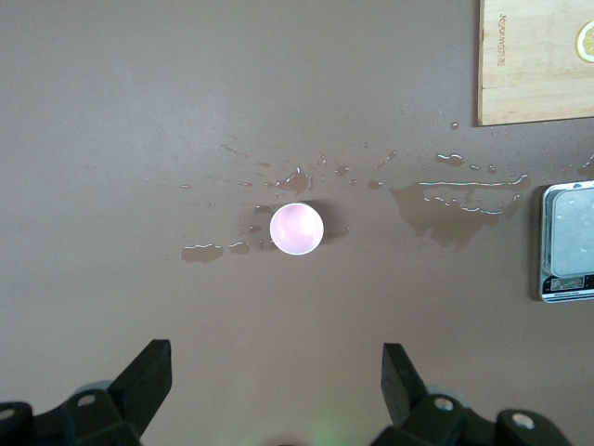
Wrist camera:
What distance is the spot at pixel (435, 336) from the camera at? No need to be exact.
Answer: 65 cm.
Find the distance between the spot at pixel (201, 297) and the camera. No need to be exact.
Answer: 64 cm.
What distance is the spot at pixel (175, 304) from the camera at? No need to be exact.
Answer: 64 cm.
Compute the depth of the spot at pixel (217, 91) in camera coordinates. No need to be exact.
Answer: 56 cm.
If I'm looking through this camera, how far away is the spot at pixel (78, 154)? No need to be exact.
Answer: 58 cm.
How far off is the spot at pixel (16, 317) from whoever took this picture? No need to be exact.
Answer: 64 cm.
